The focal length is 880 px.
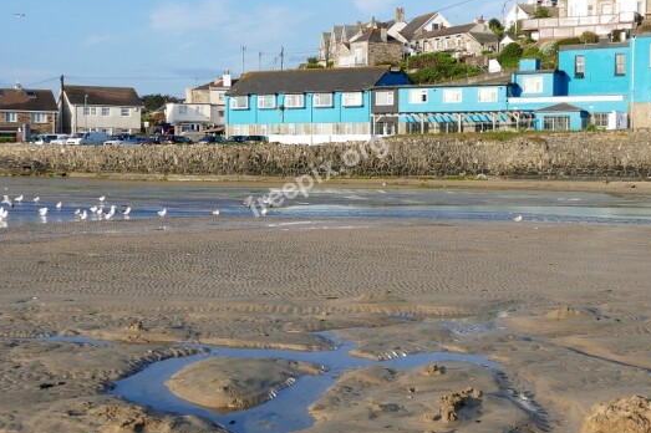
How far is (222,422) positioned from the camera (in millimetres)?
7549

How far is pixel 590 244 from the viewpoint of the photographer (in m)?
20.0

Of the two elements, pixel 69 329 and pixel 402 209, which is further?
pixel 402 209

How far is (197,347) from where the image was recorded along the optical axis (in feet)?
33.1

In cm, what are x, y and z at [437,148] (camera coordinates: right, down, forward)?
(693, -419, 5430)

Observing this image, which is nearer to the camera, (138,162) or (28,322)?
(28,322)

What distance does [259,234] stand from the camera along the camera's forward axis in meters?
22.1

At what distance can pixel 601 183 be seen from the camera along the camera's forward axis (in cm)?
4523

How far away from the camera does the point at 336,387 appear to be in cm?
836

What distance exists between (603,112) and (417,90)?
49.2 feet

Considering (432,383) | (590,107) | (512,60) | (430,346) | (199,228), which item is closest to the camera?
(432,383)

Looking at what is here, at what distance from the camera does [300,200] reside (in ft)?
121

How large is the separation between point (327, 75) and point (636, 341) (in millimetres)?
63723

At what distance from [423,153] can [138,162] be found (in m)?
20.7

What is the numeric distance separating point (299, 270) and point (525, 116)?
47.3 metres

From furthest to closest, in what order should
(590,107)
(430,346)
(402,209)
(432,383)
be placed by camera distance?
(590,107), (402,209), (430,346), (432,383)

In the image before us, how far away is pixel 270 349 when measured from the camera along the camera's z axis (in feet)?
33.0

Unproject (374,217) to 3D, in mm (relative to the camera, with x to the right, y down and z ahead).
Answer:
(1568, 20, 28391)

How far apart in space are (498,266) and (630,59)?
4236 cm

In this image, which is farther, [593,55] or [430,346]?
[593,55]

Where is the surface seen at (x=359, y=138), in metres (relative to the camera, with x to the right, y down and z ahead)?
(2.61, -6.03, 68.25)

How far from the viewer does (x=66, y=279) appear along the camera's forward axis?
14.7 metres

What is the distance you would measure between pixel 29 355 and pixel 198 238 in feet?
38.7
